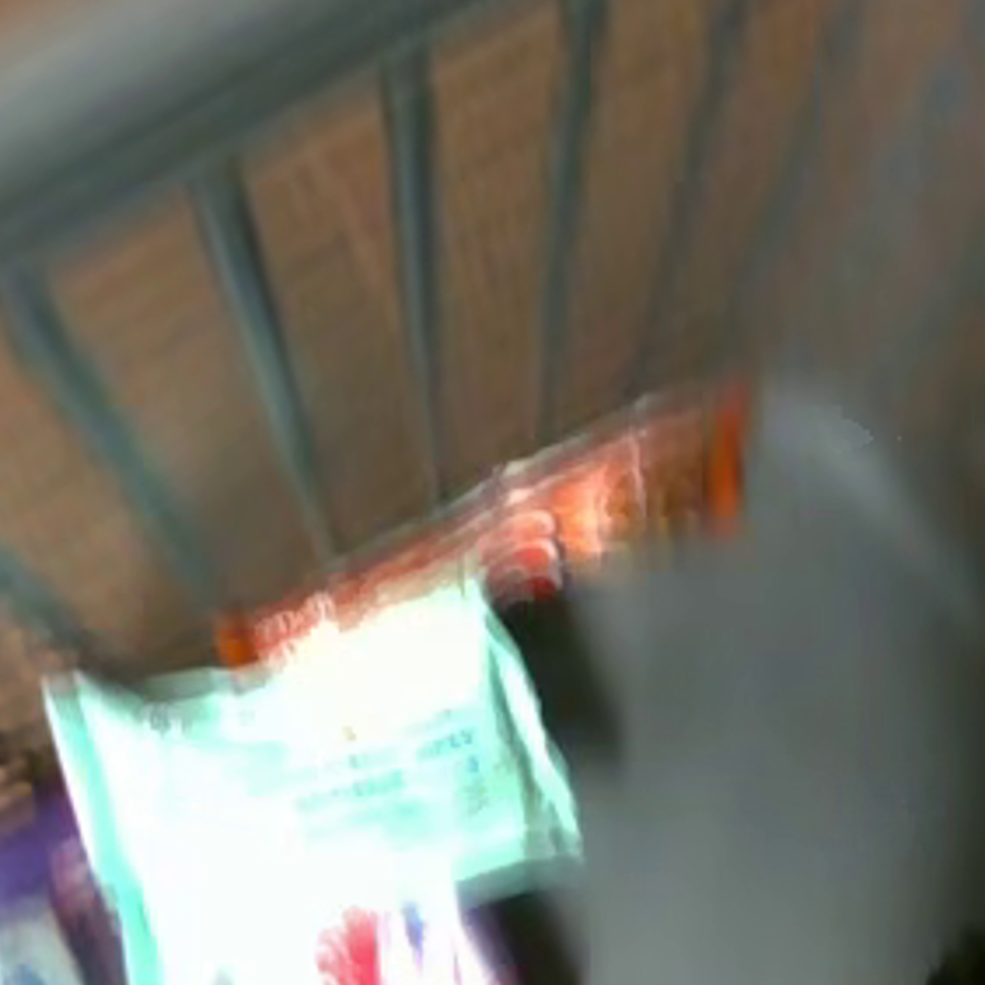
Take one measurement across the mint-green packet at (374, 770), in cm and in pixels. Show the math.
Physical size ≈ 12.1 cm
Edges: (88, 857), (539, 721)
Size in pixels = sqrt((539 - 88)^2 + (857 - 721)^2) = 471 px
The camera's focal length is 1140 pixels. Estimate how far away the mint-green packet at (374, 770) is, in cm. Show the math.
Distance from the camera = focal length * physical size / size in pixels = 1140 * 12.1 / 471 = 29.3 cm
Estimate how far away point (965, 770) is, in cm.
35.8
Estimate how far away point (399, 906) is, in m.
0.301
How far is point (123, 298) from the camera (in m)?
0.189
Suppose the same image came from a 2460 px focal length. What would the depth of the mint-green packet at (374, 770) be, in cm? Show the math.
Distance from the camera = focal length * physical size / size in pixels = 2460 * 12.1 / 471 = 63.2 cm
